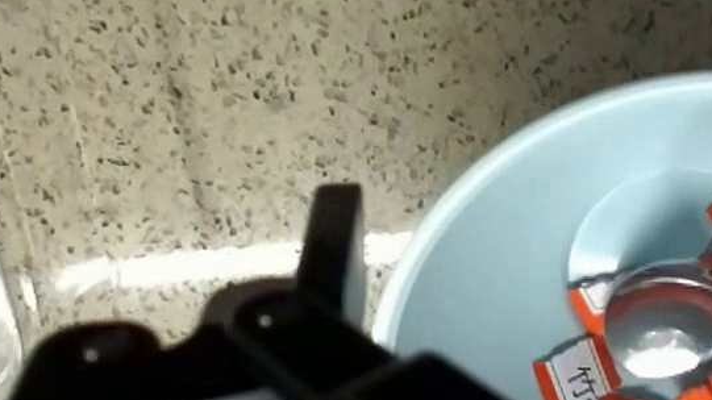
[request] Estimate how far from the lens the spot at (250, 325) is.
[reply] The depth is 11.6 cm.
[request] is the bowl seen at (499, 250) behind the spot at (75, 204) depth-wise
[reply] No
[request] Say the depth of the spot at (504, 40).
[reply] Maybe 30.3 cm.
